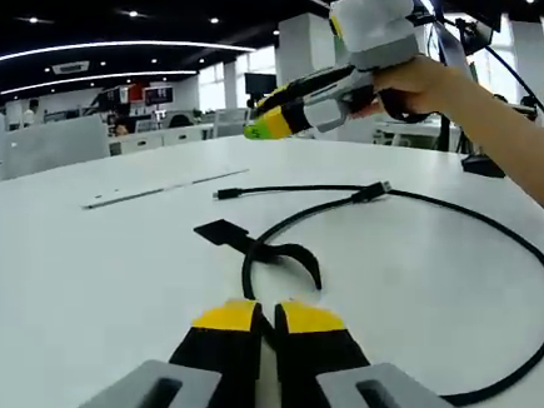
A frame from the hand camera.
Give me the depth of the surface at <154, 43>. Answer: 165.0 inches.
delta depth the small plug at <226, 195> vs the black Velcro strap at <241, 238>? Answer: 4.0 inches.
How far does the surface at <116, 290> lie from the point of view of this shot? Answer: 6.0 inches.
Please report the distance between the lens and the surface at <305, 15>. Answer: 140.6 inches.
Which of the surface at <238, 163> and the surface at <195, 214> is at the greater distance from the camera? Answer: The surface at <238, 163>.
